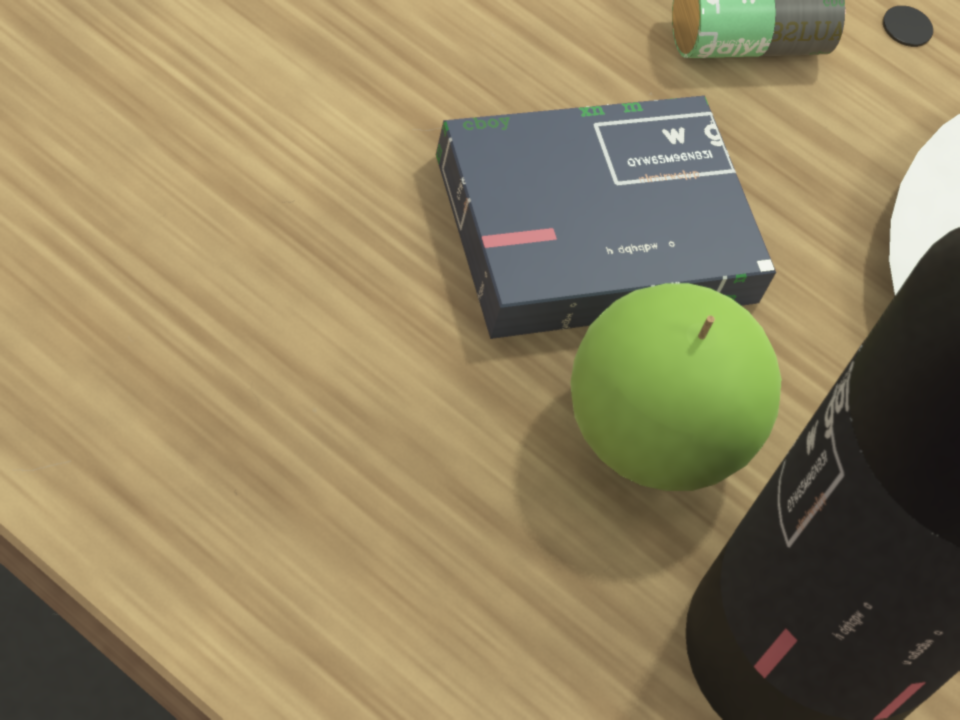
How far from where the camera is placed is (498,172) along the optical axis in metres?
0.590

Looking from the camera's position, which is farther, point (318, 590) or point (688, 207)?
point (688, 207)

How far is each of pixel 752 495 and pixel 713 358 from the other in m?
0.071

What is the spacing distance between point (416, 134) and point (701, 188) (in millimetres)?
109

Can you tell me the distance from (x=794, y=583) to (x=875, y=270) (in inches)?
8.26

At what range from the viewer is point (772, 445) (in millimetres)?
575

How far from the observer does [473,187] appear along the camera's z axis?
1.919 ft

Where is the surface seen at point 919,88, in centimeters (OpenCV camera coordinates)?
(18.0, -11.1, 67.7)

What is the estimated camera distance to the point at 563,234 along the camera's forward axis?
1.905 feet

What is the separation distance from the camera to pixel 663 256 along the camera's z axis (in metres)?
0.583

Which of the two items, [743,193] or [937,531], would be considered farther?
[743,193]

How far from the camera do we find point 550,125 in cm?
60.6

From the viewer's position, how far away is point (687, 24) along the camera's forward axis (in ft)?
2.141

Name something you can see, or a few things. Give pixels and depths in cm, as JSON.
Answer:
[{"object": "box", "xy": [597, 210], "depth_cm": 58.9}]

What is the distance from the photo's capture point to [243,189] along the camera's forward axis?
595 millimetres

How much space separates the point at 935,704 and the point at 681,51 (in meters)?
0.275

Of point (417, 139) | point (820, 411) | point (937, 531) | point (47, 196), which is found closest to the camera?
point (937, 531)

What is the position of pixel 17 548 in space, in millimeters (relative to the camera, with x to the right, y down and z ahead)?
(-143, 58, 512)
